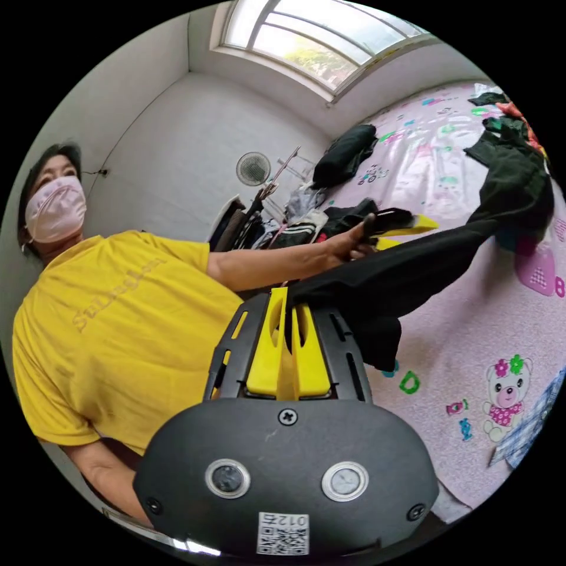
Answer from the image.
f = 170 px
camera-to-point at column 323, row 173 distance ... 0.95 m
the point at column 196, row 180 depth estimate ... 1.53 m
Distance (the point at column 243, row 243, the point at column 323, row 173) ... 0.72 m
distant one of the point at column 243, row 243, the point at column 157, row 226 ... the point at column 157, row 226
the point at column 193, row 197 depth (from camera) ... 1.58 m
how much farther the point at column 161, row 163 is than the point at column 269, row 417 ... 1.27 m
